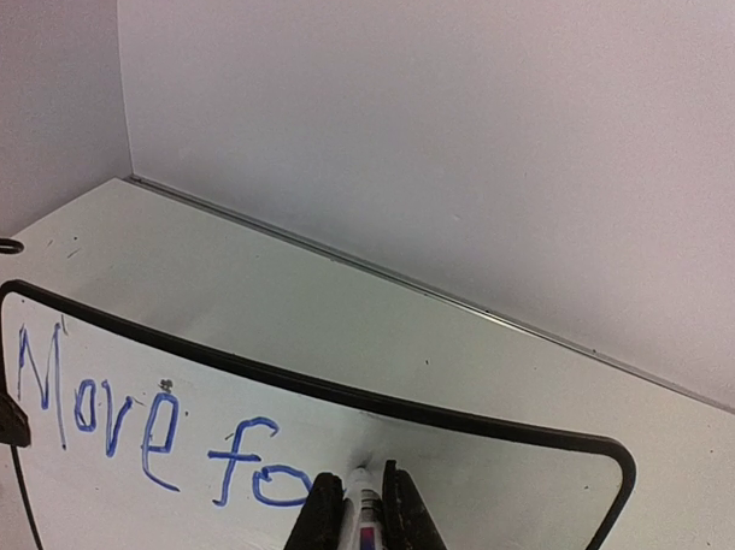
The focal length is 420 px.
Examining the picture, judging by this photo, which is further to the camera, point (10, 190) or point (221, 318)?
point (10, 190)

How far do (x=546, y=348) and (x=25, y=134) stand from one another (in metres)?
0.811

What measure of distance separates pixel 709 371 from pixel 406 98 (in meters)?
0.514

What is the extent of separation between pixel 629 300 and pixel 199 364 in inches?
18.33

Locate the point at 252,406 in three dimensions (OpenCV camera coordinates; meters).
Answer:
(-0.039, 0.045, 0.134)

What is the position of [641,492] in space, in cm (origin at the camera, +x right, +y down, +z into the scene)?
(27.1, 21.2, 30.8)

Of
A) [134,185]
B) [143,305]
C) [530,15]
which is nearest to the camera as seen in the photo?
[530,15]

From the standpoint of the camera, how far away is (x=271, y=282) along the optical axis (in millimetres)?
493

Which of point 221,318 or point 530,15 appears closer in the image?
point 530,15

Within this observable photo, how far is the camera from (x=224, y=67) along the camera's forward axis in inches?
19.86

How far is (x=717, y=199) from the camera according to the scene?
0.314 metres

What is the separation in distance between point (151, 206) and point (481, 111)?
1.677 ft

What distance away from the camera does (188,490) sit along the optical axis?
0.144 metres

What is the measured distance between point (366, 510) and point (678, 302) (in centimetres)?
48.0

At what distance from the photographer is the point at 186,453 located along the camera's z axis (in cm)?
14.1

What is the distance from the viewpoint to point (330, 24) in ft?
1.351

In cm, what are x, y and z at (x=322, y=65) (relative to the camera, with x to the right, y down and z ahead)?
(-5.2, -24.7, 44.6)

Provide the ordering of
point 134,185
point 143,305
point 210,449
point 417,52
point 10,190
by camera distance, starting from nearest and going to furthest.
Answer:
point 210,449 → point 417,52 → point 143,305 → point 10,190 → point 134,185

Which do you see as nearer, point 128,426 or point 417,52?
point 128,426

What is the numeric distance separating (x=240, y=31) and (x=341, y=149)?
214mm

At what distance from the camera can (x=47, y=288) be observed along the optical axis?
1.397 ft

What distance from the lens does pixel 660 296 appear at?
39.9 centimetres

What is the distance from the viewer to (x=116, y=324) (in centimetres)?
14.0
